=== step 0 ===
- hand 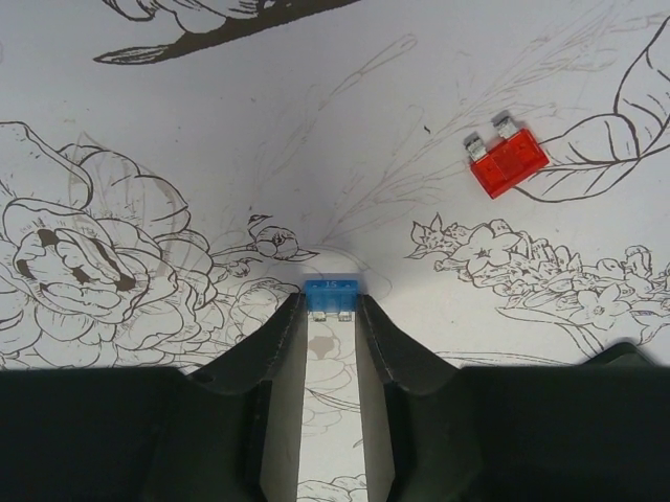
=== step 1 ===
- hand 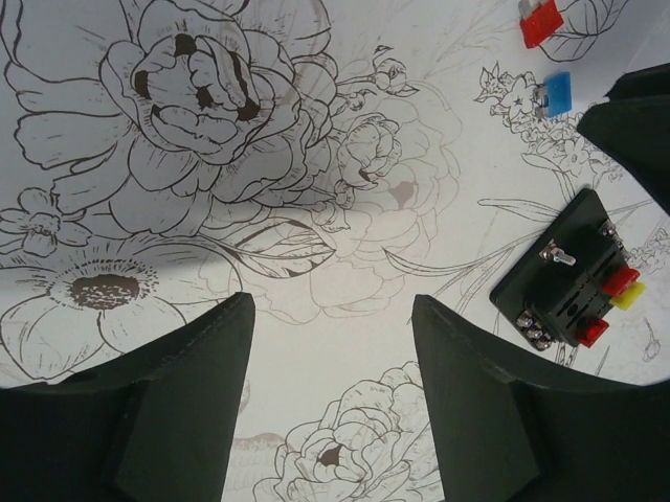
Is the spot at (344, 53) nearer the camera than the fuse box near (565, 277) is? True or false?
true
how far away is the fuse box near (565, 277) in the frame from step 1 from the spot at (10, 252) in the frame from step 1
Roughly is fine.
259 millimetres
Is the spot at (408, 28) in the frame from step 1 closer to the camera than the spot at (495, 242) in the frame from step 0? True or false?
false
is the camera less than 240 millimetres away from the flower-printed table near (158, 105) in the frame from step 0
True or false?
true
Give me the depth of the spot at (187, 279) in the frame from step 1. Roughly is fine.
164 millimetres
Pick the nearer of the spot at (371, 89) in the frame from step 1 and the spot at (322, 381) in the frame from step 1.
the spot at (371, 89) in the frame from step 1
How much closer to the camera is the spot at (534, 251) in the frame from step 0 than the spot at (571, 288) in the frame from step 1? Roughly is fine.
88 millimetres
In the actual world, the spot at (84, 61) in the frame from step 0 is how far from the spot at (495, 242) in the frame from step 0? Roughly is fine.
133 millimetres
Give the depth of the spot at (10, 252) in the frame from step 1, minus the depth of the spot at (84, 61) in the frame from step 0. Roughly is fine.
29 millimetres
